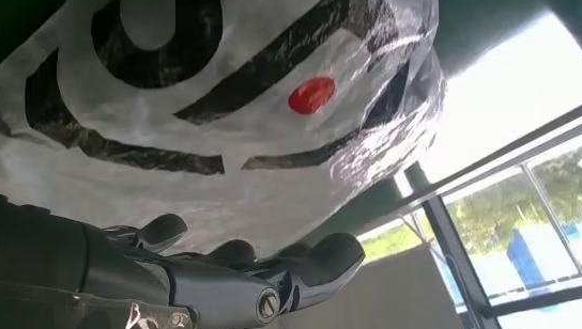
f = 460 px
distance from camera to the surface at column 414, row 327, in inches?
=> 114.2 in
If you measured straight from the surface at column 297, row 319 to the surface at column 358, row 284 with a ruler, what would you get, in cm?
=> 62.4 cm
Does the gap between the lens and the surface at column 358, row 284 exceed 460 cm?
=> no
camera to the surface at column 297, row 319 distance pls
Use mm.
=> 3518 mm
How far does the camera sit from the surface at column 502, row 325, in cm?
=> 303.4 cm
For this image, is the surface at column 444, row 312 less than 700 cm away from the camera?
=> yes
